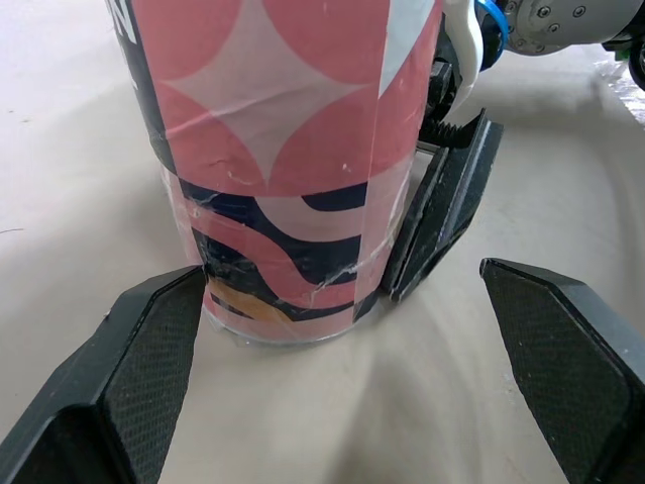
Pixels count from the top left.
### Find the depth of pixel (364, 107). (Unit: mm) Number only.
68

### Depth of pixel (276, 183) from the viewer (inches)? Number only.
2.9

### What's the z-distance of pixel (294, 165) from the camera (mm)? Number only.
71

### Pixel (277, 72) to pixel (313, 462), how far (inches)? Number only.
3.7

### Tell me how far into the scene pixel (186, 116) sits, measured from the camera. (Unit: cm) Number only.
6.9

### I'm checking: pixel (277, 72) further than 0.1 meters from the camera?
No.

